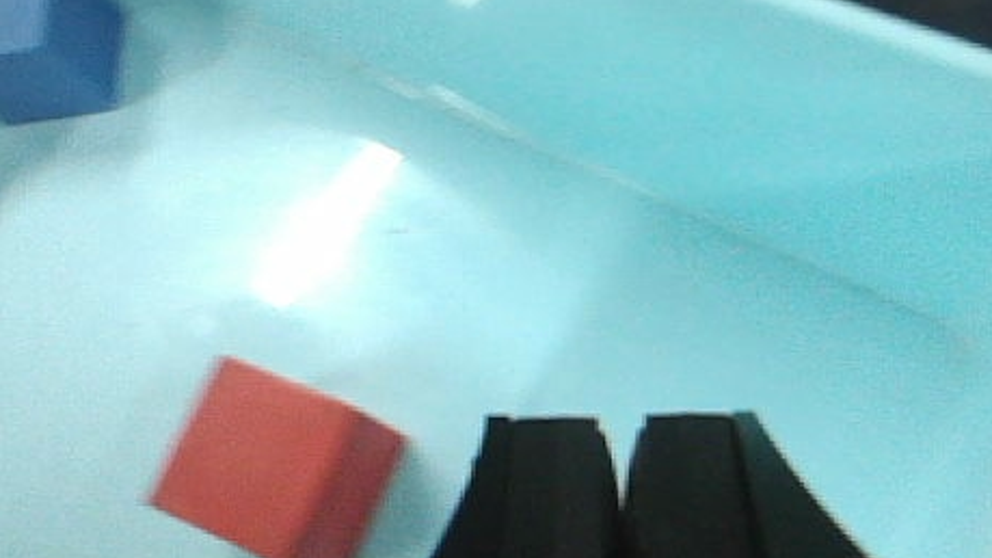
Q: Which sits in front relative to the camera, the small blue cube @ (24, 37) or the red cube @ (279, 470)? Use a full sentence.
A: Of the small blue cube @ (24, 37) and the red cube @ (279, 470), the one in front from the camera's view is the red cube.
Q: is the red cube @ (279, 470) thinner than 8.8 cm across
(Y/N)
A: Y
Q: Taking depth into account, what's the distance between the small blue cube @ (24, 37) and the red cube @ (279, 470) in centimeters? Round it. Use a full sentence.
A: As the crow flies, the small blue cube @ (24, 37) to the red cube @ (279, 470) is 14 cm.
